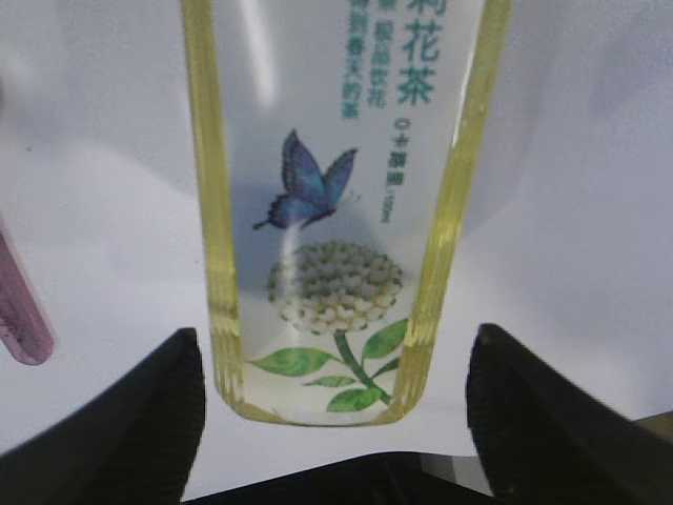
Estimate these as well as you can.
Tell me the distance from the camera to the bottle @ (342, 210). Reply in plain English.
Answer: The distance between the camera and the bottle @ (342, 210) comes out to 9.9 centimetres.
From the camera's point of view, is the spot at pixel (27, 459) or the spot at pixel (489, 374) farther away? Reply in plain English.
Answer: In terms of distance to the camera, between the spot at pixel (489, 374) and the spot at pixel (27, 459) the larger belongs to the spot at pixel (489, 374).
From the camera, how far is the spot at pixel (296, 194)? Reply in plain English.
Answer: Seen from the camera, the spot at pixel (296, 194) lies at a depth of 9.7 centimetres.
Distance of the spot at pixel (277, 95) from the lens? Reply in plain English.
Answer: Along the camera's viewing axis, the spot at pixel (277, 95) is 8.7 centimetres out.
